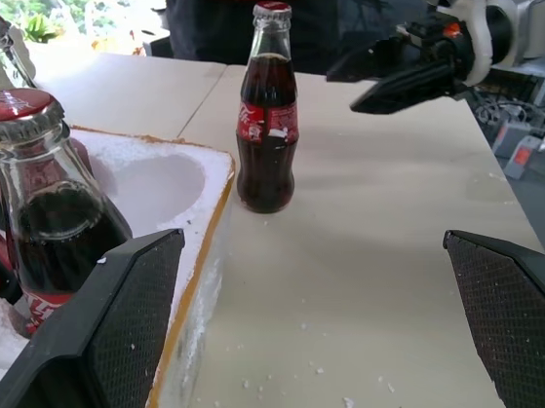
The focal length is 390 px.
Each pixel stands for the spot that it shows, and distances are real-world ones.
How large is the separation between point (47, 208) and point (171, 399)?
0.332ft

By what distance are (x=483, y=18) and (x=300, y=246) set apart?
0.733ft

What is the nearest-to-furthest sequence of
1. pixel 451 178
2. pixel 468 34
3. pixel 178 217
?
1. pixel 178 217
2. pixel 468 34
3. pixel 451 178

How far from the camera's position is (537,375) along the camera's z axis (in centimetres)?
6.5

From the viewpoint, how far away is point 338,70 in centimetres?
36.7

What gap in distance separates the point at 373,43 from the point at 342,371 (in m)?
0.280

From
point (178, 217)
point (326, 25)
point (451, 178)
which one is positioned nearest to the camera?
point (178, 217)

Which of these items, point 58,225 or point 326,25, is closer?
point 58,225

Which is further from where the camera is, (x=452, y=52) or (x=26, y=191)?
(x=452, y=52)

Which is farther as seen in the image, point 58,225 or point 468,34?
point 468,34

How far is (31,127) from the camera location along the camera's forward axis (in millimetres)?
123

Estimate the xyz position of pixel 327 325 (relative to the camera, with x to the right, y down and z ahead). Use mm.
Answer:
(39, 86, 271)

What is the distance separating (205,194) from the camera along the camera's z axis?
0.751ft

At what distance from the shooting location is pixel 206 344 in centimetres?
25.6

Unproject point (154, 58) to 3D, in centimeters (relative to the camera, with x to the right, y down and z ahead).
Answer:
(-20.8, -25.7, 68.9)

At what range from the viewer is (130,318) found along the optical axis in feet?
0.227

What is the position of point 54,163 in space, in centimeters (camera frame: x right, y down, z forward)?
(-7.6, -1.4, 13.5)

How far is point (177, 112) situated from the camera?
517mm

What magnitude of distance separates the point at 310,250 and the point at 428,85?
0.161 meters

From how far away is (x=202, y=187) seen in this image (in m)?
0.239

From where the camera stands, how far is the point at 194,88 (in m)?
0.581

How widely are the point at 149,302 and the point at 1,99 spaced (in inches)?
3.80

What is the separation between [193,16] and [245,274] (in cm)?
66.2
